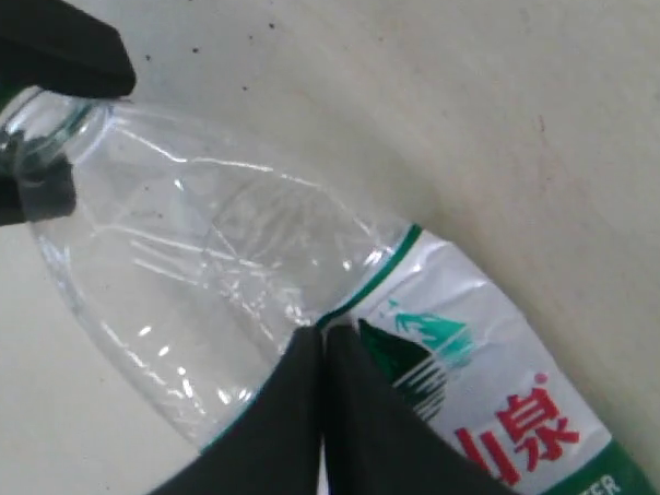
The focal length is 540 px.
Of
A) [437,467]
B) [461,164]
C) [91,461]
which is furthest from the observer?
[91,461]

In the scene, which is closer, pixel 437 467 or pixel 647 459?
pixel 437 467

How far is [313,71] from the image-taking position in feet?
0.359

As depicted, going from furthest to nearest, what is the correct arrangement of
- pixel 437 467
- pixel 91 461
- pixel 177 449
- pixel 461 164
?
pixel 91 461 → pixel 177 449 → pixel 461 164 → pixel 437 467

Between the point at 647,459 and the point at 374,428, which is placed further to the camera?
the point at 647,459

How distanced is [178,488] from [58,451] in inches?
6.46

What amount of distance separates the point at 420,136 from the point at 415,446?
5.6 centimetres

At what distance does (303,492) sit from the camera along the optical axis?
0.205ft

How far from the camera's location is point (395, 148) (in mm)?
106

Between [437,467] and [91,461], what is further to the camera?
[91,461]

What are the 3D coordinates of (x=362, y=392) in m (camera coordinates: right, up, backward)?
(0.005, -0.024, -0.089)

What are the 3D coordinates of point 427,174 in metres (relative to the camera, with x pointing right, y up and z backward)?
(0.019, 0.014, -0.104)

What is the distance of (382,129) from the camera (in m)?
0.106

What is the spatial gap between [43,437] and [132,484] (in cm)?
4.2

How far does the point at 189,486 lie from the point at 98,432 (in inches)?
5.49

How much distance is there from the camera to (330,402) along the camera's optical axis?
10.0cm

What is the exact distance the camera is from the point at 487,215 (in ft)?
0.332

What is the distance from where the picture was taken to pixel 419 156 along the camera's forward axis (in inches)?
4.10

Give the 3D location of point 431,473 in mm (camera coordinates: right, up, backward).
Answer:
(12, -27, -67)

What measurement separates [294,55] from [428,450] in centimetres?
7.9

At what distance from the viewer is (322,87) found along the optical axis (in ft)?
0.359

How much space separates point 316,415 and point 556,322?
0.048 m

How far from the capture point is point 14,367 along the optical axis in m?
0.195
